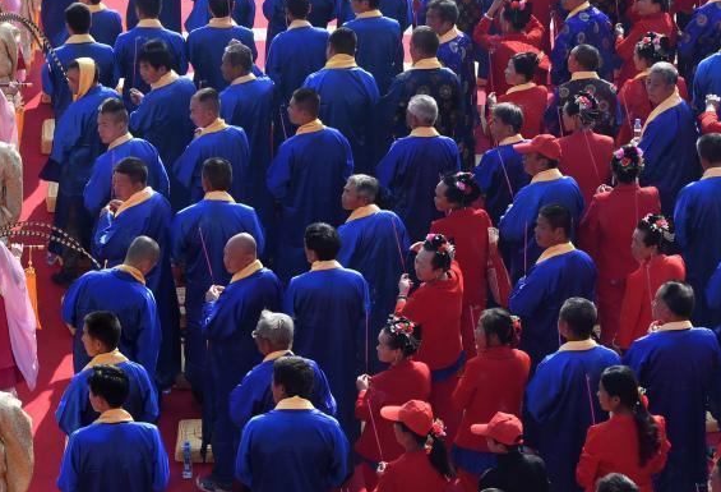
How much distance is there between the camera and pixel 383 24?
45.2 ft

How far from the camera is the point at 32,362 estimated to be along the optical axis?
11.5m

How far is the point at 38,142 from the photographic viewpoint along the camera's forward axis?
15.3 m

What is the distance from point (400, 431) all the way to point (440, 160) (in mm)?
3081

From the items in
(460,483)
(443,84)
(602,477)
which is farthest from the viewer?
(443,84)

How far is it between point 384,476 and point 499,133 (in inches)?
128

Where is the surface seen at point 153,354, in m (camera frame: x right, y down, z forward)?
(-1.09, 0.57, 10.54)

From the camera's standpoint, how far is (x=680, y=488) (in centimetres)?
1022

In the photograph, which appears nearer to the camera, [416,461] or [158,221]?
[416,461]

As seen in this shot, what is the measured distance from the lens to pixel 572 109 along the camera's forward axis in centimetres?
1194

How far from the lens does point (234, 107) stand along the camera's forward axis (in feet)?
42.0

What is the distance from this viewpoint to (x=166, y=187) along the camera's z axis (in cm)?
1216

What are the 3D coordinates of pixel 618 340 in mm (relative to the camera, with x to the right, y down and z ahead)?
(1421, 522, 11178)

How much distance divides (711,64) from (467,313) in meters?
2.69

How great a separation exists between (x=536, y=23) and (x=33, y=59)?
4779mm

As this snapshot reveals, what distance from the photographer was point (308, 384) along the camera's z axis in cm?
921

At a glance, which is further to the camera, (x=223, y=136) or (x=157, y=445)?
(x=223, y=136)

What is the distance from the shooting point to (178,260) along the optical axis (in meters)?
11.3

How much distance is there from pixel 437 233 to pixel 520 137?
1.14m

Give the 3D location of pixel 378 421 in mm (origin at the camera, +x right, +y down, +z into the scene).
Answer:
(90, 875, 10086)

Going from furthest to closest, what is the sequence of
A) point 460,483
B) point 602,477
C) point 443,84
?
point 443,84
point 460,483
point 602,477

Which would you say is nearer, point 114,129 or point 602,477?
point 602,477

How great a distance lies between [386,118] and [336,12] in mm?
1978
